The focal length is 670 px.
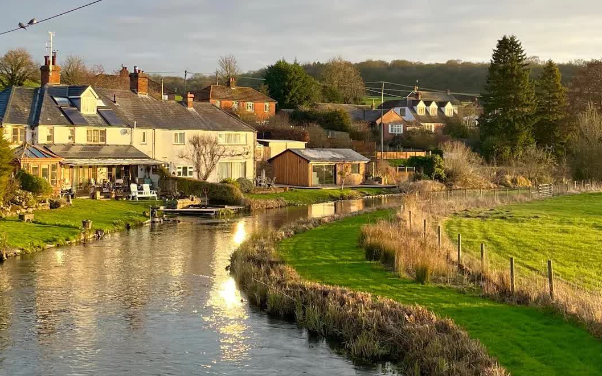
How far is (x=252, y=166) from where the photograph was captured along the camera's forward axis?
5759 centimetres

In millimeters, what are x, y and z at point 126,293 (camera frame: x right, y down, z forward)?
(-5279, 3198, 20130)

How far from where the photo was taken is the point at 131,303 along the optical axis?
19070 mm

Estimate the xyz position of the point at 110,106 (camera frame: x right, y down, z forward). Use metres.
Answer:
(-14.45, -6.23, 50.50)

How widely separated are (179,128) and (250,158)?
24.6 feet

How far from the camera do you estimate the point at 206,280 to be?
72.6 feet

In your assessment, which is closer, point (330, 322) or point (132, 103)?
point (330, 322)

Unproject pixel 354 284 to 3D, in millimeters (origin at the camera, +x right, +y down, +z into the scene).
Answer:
(1565, 2813, 19518)

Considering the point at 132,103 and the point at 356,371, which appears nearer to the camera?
the point at 356,371

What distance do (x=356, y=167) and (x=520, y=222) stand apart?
99.9 ft

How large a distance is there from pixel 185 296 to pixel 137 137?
31776mm

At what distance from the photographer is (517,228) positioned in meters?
32.1

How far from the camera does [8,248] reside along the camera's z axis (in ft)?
83.9

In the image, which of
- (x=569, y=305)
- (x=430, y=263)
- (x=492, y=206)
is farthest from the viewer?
(x=492, y=206)

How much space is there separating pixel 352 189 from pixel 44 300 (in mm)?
39985

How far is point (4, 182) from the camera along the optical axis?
2995 centimetres

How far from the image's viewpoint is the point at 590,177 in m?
62.1

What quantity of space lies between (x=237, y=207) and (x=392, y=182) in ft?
81.7

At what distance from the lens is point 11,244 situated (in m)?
26.0

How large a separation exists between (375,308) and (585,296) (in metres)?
5.15

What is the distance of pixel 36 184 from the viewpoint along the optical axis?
35621 mm

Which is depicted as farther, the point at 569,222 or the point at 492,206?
the point at 492,206

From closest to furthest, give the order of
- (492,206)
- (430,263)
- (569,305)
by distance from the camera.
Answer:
(569,305) < (430,263) < (492,206)
